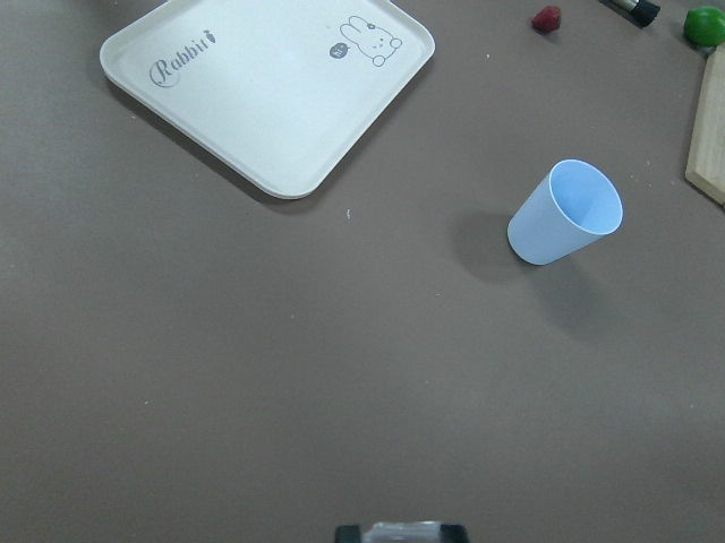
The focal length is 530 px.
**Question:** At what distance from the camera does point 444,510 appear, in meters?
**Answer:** 0.386 meters

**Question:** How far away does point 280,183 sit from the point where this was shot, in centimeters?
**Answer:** 45.9 centimeters

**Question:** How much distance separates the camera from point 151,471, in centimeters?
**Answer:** 33.6 centimeters

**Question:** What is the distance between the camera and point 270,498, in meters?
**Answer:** 0.352 meters

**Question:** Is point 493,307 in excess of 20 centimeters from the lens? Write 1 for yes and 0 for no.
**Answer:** 1

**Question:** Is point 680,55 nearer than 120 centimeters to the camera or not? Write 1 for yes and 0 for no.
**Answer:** 1

